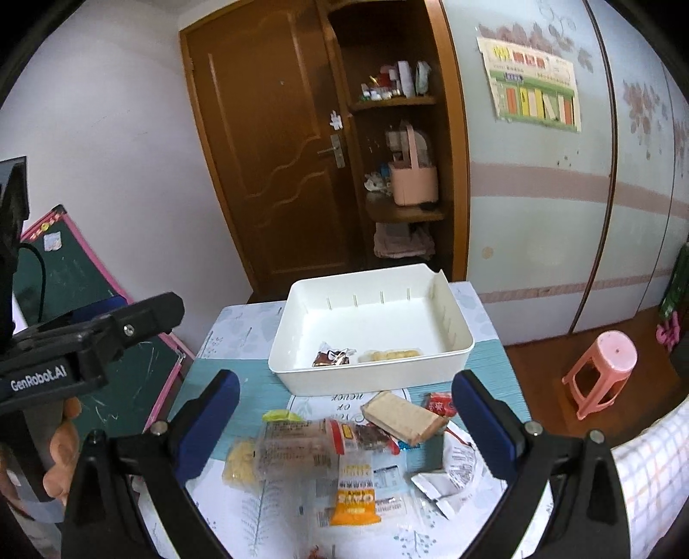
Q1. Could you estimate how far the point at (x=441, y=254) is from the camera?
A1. ~1.06 m

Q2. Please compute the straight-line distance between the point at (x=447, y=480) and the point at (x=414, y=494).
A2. ~0.06 m

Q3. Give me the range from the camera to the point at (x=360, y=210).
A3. ~1.46 m

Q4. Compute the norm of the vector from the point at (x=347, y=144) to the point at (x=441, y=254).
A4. ~0.76 m

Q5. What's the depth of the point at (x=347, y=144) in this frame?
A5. ~1.23 m

